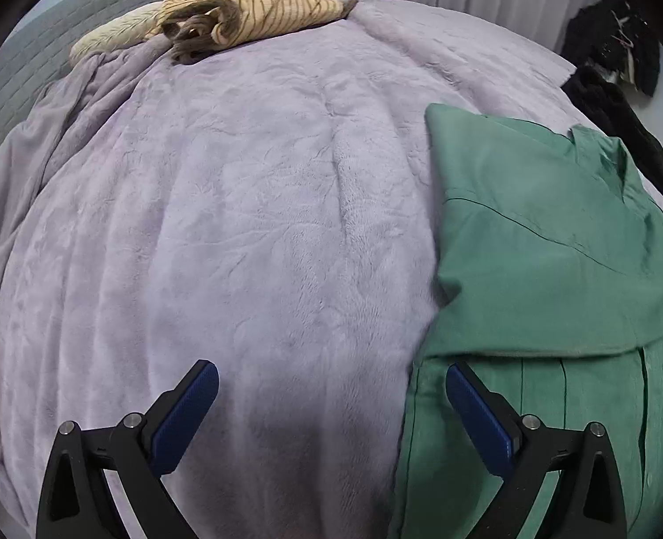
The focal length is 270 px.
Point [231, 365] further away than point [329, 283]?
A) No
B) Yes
A)

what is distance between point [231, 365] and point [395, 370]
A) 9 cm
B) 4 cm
A)

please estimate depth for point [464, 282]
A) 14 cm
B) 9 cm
A)

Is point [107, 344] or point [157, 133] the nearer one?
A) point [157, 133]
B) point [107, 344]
B)

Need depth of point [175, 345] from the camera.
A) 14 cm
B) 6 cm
A)

